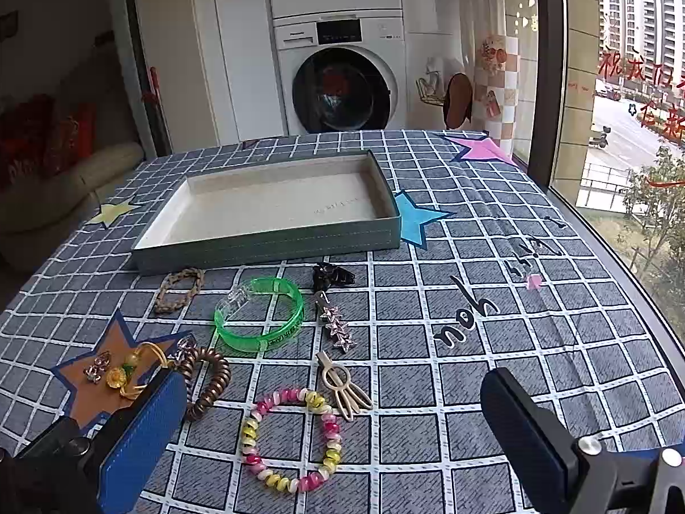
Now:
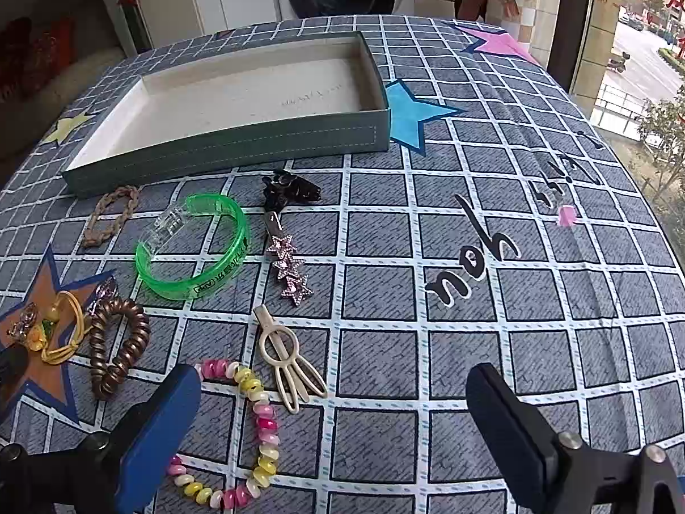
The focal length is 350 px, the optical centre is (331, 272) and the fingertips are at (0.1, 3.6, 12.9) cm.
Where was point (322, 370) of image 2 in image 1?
[368, 391]
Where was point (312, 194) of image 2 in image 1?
[348, 280]
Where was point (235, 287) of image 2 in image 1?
[297, 342]
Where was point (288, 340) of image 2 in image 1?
[342, 373]
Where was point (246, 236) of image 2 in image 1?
[303, 309]
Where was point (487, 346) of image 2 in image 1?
[480, 370]
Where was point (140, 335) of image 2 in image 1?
[223, 376]
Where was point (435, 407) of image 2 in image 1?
[448, 410]
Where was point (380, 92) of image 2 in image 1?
[391, 203]
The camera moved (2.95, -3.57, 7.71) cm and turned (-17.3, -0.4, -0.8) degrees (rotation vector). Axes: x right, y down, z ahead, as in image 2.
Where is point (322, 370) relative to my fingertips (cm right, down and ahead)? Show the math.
In image 1: (368, 391)
Lens distortion: small
Corrected for the turn = (368, 391) rotated by (17.3, 0.4, 0.8) degrees = (368, 282)
Parallax in y = 282 - 370 = -88 px
Pixels from centre = 282 - 272 = 10 px
Depth = (focal length · move down - pixels from centre · move ahead) / parallax = (350 · (-3.57) - 10 · 7.71) / (-88) = (-1249.5 - 77.1) / (-88) = -1326.6 / (-88) = 15.1 cm
Right of the camera = (x - centre x) · depth / focal length = (322 - 331) · 15.1 / 350 = -0.4 cm
Down from the camera = (y - centre y) · depth / focal length = (370 - 272) · 15.1 / 350 = 4.2 cm
From the fingertips = (right, down, depth) - fingertips = (-0.4, 4.2, 15.1) - (0.1, 3.6, 12.9) = (-0.5, 0.6, 2.2) cm
Between the fingers? no
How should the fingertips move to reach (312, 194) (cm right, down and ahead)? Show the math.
In image 1: (348, 280)
Lens distortion: small
Corrected for the turn = (348, 280) rotated by (17.3, 0.4, 0.8) degrees = (352, 172)
Parallax in x = 352 - 312 = 40 px
Pixels from centre = 352 - 331 = 21 px
Depth = (focal length · move right - pixels from centre · move ahead) / parallax = (350 · 2.95 - 21 · 7.71) / 40 = (1032.5 - 161.91) / 40 = 870.59 / 40 = 21.8 cm
Right of the camera = (x - centre x) · depth / focal length = (312 - 331) · 21.8 / 350 = -1.2 cm
Down from the camera = (y - centre y) · depth / focal length = (194 - 272) · 21.8 / 350 = -4.9 cm
From the fingertips = (right, down, depth) - fingertips = (-1.2, -4.9, 21.8) - (0.1, 3.6, 12.9) = (-1.3, -8.5, 8.9) cm
Between the fingers? no
